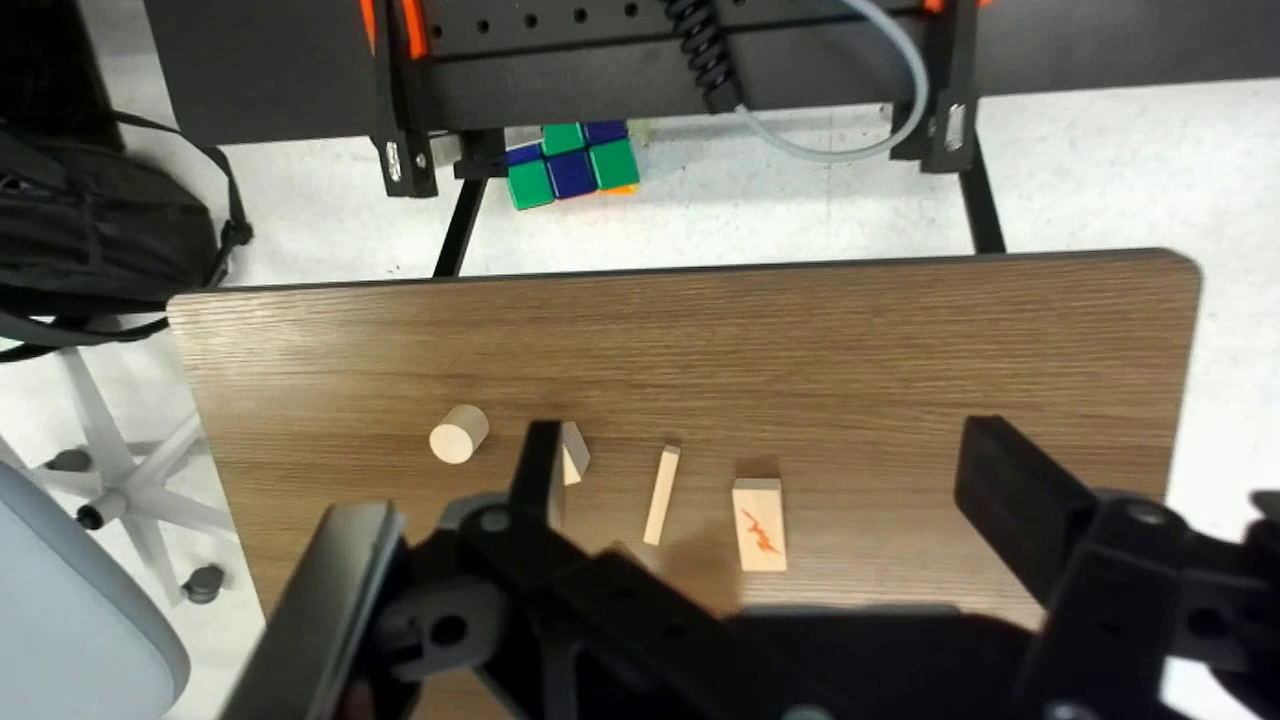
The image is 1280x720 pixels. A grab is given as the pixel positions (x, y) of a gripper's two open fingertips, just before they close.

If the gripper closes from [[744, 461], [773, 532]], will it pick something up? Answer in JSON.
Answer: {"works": false, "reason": "finger_hits_object"}

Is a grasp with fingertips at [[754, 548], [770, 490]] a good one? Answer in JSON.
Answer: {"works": false, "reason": "too_narrow"}

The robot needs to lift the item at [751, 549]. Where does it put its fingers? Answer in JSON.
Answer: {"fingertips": [[722, 519], [801, 520]]}

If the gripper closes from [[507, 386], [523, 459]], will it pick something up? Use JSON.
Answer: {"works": false, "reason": "misses"}

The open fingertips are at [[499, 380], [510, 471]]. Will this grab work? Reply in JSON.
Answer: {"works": false, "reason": "slips"}

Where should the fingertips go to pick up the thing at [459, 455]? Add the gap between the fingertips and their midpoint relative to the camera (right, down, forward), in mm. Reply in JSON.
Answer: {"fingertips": [[439, 401], [494, 452]], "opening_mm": 49, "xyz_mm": [-114, 42, 482]}

